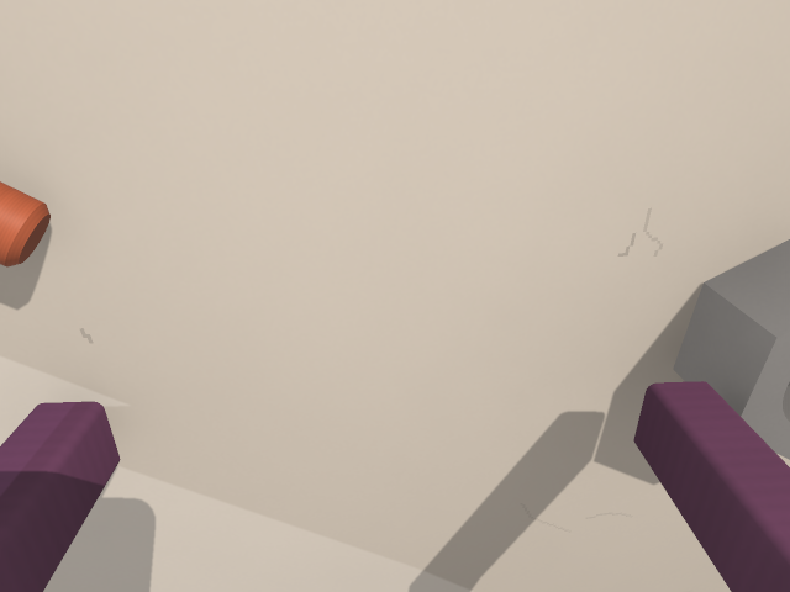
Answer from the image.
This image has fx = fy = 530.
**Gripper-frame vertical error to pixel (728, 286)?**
2.0 centimeters up

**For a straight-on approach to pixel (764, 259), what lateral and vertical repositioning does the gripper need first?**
6.4 centimeters to the right and 2.4 centimeters up

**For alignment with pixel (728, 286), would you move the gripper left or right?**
right

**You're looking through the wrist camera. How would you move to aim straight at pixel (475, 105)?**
1.3 centimeters to the right and 4.9 centimeters up

